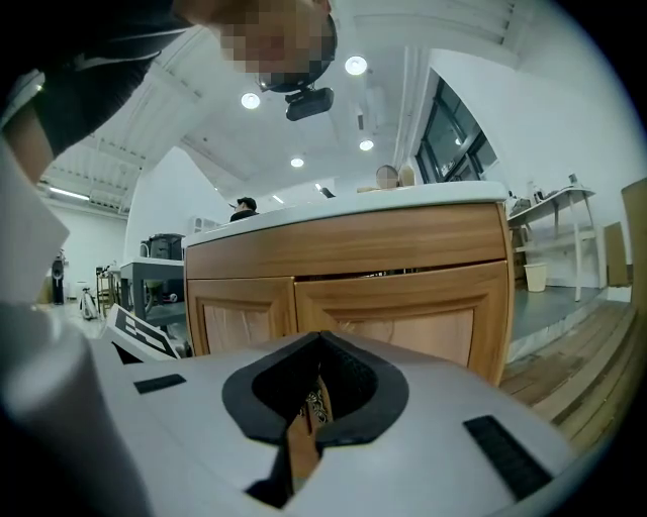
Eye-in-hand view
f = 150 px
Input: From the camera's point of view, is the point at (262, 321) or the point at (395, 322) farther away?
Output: I'd go with the point at (262, 321).
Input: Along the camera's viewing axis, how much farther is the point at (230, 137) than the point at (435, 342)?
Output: It's 406.9cm farther away.
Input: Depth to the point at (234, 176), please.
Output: Its depth is about 629.1cm.
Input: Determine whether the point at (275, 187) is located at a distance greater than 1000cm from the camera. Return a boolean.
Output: False
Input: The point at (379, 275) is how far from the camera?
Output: 16.5cm.
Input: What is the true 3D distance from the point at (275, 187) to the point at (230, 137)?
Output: I'd say 312.4cm.
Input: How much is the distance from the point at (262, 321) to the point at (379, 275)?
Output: Close to 17.2cm.
